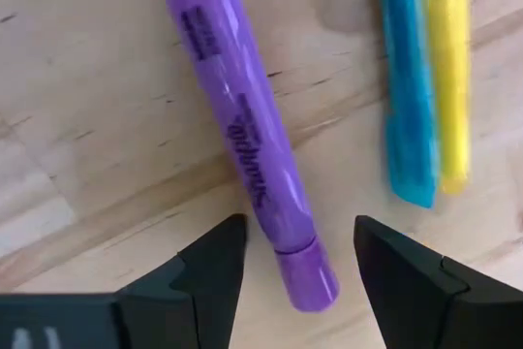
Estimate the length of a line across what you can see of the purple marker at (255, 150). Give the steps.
Real span ≈ 1.5 cm
Edge pixels: (235, 159), (286, 138)
Span in pixels = √((286 - 235)² + (159 - 138)²) = 55 px
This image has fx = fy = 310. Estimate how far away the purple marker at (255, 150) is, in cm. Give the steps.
Depth = focal length · real span / span in pixels = 310 · 1.5 / 55 = 8.5 cm
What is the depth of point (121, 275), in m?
0.108
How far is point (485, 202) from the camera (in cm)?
12.2
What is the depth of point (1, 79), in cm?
8.3
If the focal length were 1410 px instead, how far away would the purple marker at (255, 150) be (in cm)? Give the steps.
Depth = focal length · real span / span in pixels = 1410 · 1.5 / 55 = 38.5 cm
